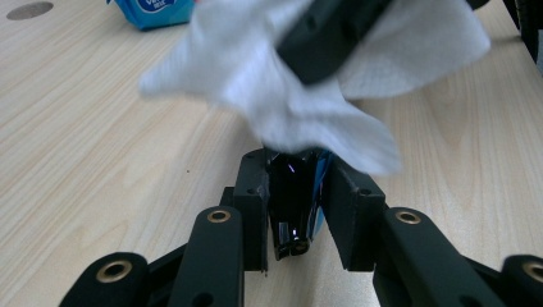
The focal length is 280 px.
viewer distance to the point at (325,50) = 79 mm
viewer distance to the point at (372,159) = 76 mm
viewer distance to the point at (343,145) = 76 mm
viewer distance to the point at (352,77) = 109 mm
